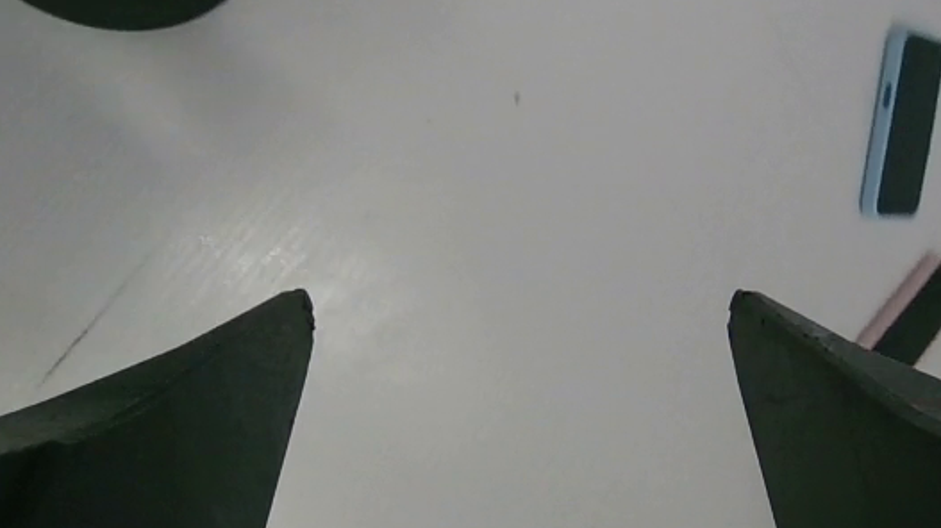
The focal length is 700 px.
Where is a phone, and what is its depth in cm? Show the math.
Position in the image: (909, 74)
Endpoints: (887, 217), (918, 34)
Size in the image = sqrt((918 - 887)**2 + (217 - 34)**2) = 186 px
True size ~ 14.4 cm
Depth = focal length * true size / size in the image = 700 * 14.4 / 186 = 54.2 cm
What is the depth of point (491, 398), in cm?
38.6
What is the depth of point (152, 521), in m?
0.09
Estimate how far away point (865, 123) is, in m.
0.54
